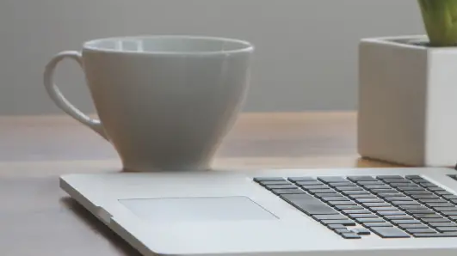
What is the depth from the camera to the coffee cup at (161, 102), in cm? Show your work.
Opposite edges: (43, 81), (249, 81)
True span parallel to the image plane ≈ 12.6 cm
Span in the image = 249 - 43 = 206 px
Focal length ≈ 2510 px
Depth = focal length * true span / span in the image = 2510 * 12.6 / 206 = 153.5 cm
